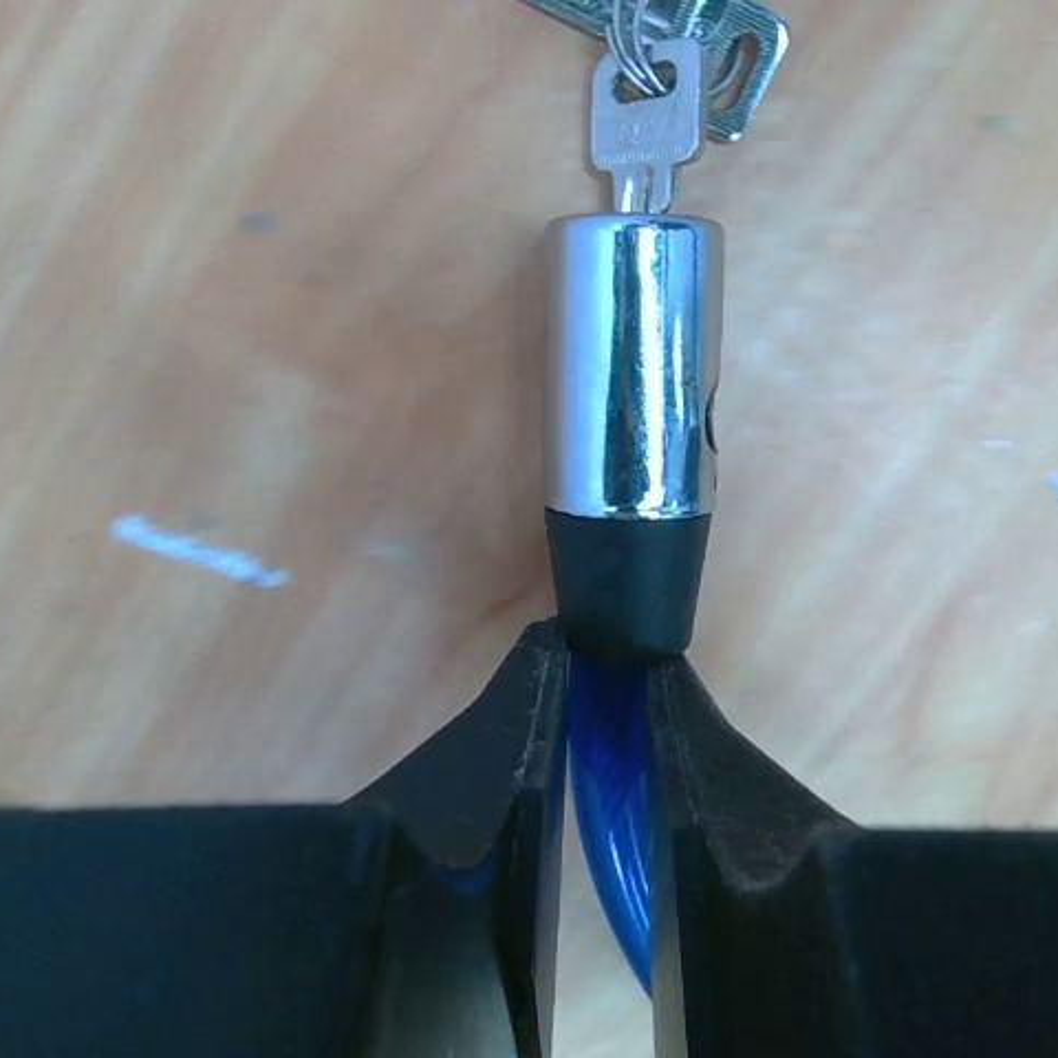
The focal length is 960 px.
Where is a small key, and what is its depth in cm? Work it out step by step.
Pixel: (646, 126)
Edges: (591, 125), (704, 125)
Size in the image = 704 − 591 = 113 px
Physical size ≈ 1.6 cm
Distance from the camera = focal length × physical size ÷ size in the image = 960 × 1.6 ÷ 113 = 13.6 cm
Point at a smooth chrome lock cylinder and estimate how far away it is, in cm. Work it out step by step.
Pixel: (633, 351)
Edges: (624, 657), (637, 215)
Size in the image = √((637 − 624)² + (657 − 215)²) = 442 px
Physical size ≈ 5.9 cm
Distance from the camera = focal length × physical size ÷ size in the image = 960 × 5.9 ÷ 442 = 12.8 cm
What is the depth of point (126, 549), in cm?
14.9
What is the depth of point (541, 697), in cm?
11.2
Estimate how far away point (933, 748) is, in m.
0.162
